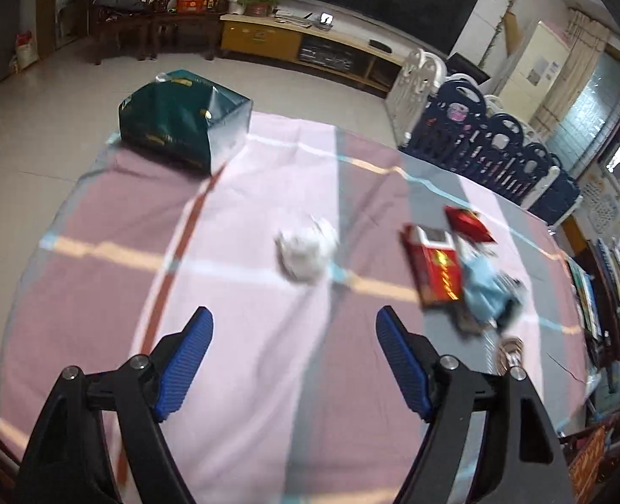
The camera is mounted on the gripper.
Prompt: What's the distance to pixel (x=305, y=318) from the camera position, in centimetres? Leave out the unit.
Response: 20.1

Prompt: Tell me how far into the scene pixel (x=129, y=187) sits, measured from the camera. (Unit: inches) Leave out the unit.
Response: 9.1

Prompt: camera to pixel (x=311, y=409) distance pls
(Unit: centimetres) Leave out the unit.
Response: 17.8

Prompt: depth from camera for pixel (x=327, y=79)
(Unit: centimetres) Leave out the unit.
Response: 179.7

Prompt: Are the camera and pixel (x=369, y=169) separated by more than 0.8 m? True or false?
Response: False.

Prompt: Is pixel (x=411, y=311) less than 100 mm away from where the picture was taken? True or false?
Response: False.

